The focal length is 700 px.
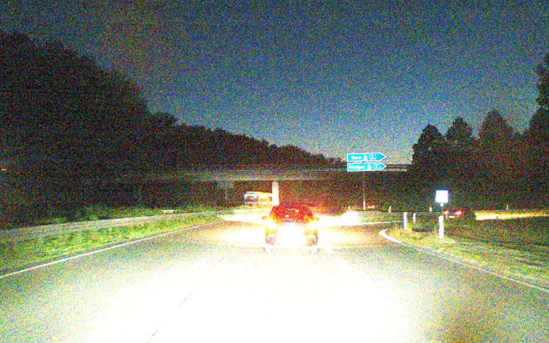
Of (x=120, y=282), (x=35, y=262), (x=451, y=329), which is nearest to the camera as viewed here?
(x=451, y=329)

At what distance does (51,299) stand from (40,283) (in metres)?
2.20

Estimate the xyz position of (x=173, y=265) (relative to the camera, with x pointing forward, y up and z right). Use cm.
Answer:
(1704, -217, -245)

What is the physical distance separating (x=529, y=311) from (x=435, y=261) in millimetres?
9239

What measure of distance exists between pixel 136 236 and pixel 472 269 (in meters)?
15.7

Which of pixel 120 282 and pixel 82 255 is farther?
pixel 82 255

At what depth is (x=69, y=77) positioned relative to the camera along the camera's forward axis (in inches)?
2776

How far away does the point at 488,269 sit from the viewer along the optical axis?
17.2 meters

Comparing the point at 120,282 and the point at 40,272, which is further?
the point at 40,272

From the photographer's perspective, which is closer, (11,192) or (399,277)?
(399,277)

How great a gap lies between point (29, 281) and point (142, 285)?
7.31 ft

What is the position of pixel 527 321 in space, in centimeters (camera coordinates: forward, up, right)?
(941, -194, 342)

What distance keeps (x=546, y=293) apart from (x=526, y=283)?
5.12 feet

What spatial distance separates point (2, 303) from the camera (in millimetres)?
10381

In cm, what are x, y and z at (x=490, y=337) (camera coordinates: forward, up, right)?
(828, -189, 258)

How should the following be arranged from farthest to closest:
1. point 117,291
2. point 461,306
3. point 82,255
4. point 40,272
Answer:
point 82,255 > point 40,272 > point 117,291 > point 461,306

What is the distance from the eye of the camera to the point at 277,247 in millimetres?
20306

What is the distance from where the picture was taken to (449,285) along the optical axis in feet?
44.7

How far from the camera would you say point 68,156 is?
6824cm

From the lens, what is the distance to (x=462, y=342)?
791 centimetres

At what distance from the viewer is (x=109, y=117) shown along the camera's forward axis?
77449mm

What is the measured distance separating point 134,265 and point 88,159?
2175 inches

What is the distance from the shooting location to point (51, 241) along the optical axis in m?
21.5
